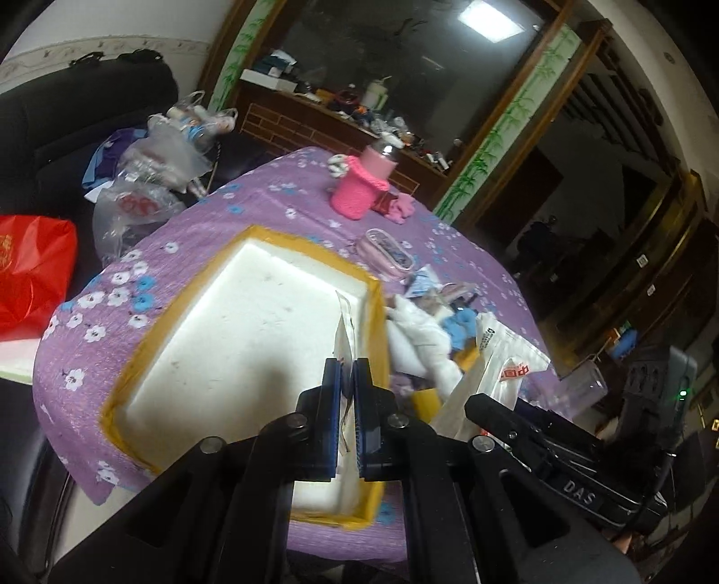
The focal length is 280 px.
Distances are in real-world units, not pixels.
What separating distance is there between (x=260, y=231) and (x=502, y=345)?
295 millimetres

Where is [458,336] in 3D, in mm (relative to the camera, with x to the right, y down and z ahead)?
(143, 53, 328)

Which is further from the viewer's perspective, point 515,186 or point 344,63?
point 515,186

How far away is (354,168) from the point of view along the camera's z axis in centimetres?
46.9

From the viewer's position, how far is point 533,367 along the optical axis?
147mm

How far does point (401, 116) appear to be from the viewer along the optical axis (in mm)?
1216

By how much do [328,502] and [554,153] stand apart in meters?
4.367

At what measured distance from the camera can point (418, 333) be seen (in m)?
0.320

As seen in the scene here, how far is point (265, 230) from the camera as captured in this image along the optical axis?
33.2 centimetres

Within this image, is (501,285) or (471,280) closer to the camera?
(471,280)

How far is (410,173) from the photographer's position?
1.260m

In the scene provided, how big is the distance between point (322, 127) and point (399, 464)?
1366mm

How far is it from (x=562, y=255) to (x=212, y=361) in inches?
147.31

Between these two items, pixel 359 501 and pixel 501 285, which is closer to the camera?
pixel 359 501

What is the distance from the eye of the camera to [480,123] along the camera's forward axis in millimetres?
1112

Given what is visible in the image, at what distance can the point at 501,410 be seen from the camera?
0.444 feet

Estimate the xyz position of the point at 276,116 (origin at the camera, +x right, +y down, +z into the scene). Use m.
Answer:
(-0.339, -0.875, 1.131)

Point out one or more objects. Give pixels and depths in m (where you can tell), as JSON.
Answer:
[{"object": "white foam box", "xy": [224, 341], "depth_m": 0.233}, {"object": "white tissue pack", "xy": [344, 335]}]
